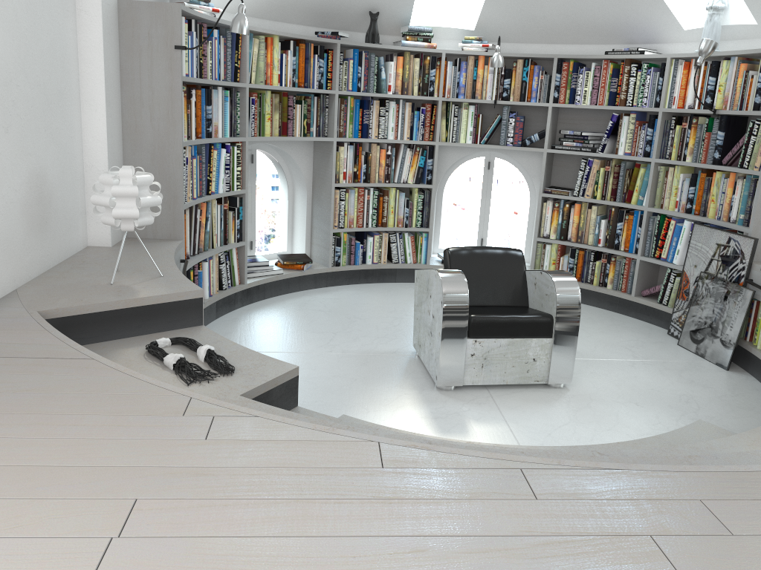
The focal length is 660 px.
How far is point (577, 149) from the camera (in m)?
5.63
